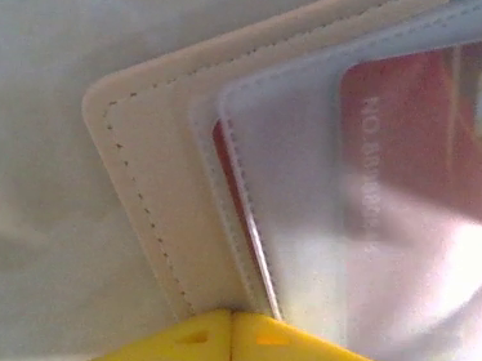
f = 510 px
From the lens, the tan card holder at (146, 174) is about 8.2 cm away.
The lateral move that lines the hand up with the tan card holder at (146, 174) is 1.4 cm to the left.
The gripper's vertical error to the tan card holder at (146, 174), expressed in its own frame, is 3.3 cm up.
